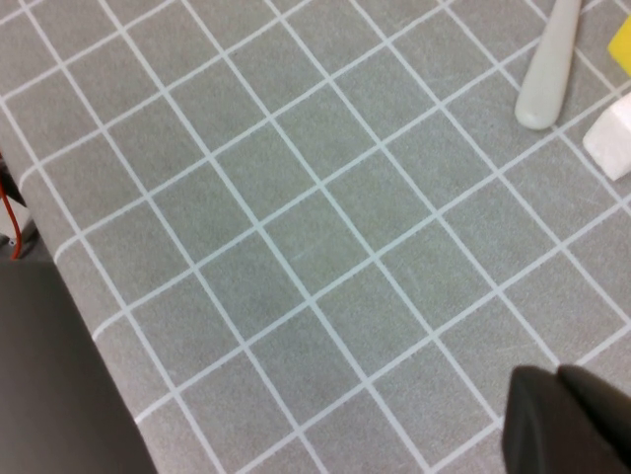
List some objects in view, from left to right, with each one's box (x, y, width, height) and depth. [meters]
- white plastic utensil: [515, 0, 67, 130], 0.307 m
- white block: [583, 93, 48, 88], 0.289 m
- yellow block: [607, 16, 24, 60], 0.314 m

